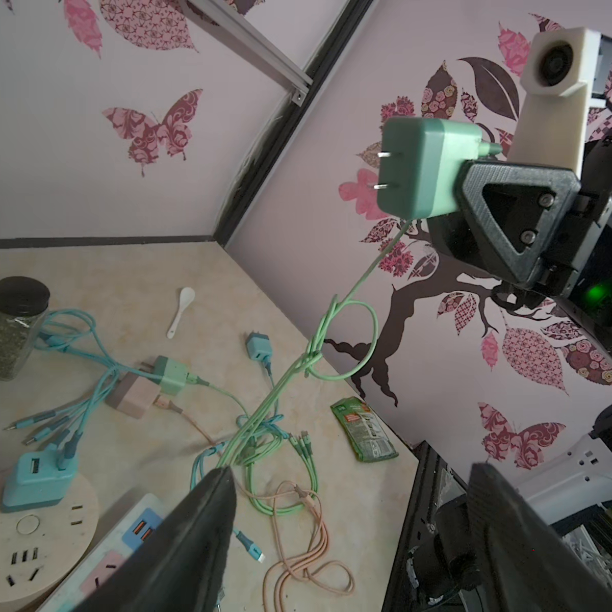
How distant is the plug located at (35, 487) from the gripper fingertips?
a) 15.6 centimetres b) 10.7 centimetres c) 33.0 centimetres d) 22.7 centimetres
Answer:
c) 33.0 centimetres
